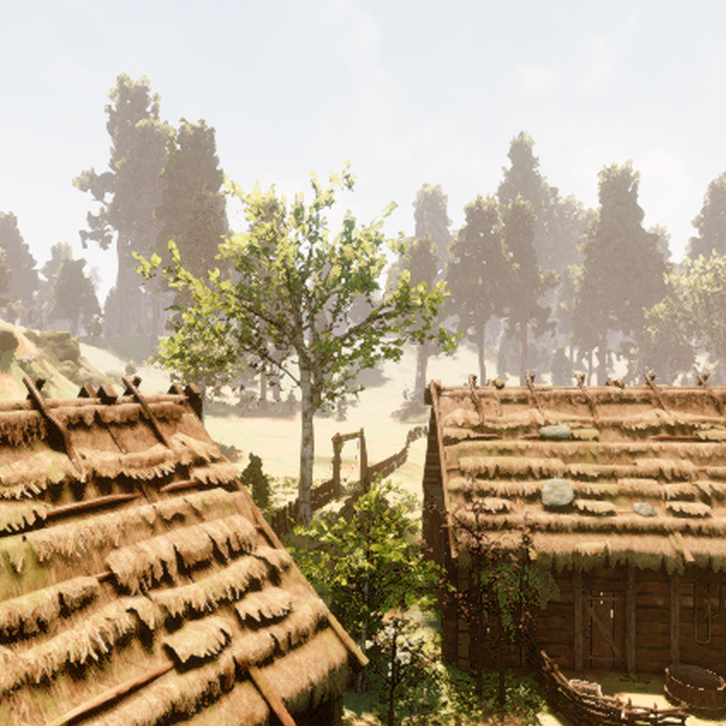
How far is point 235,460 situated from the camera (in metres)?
42.5

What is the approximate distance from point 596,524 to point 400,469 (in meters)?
29.1

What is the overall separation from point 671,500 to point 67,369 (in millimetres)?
51554

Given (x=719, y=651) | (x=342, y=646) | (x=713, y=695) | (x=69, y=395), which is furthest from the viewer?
(x=69, y=395)

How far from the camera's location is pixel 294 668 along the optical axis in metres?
8.46

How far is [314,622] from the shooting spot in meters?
9.33

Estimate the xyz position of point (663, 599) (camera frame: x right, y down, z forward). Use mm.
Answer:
(8217, 6595, 15776)

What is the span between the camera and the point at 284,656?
854 centimetres

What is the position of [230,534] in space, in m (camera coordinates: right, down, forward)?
(-2.38, 3.07, 9.49)

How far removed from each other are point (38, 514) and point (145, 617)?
2.12 metres

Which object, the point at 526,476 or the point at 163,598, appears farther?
the point at 526,476

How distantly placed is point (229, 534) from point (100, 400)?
3.49 meters

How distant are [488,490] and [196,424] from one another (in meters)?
9.31

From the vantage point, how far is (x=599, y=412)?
749 inches

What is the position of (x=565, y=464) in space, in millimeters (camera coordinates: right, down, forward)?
(6186, 3190, 17550)

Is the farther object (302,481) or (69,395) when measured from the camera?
(69,395)

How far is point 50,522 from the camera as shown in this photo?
762 centimetres

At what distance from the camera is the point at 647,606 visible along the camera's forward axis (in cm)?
1579

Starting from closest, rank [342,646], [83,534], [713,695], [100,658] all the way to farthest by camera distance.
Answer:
[100,658], [83,534], [342,646], [713,695]

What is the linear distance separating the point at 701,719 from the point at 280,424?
60.1 meters

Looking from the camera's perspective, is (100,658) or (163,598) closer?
(100,658)

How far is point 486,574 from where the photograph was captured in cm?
1580

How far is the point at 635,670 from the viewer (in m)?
15.7
